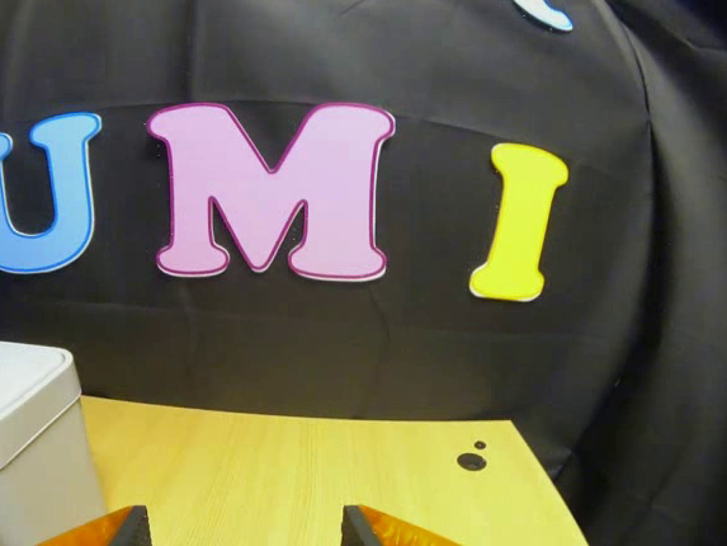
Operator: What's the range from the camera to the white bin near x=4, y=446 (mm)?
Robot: 189
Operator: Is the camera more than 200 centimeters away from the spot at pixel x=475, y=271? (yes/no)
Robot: no
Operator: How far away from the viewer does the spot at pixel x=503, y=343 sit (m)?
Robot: 0.727
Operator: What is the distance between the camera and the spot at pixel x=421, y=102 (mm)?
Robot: 565
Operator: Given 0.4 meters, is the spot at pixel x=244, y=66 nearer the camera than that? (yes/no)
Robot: no
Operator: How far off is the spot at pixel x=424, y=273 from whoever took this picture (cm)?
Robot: 65.2
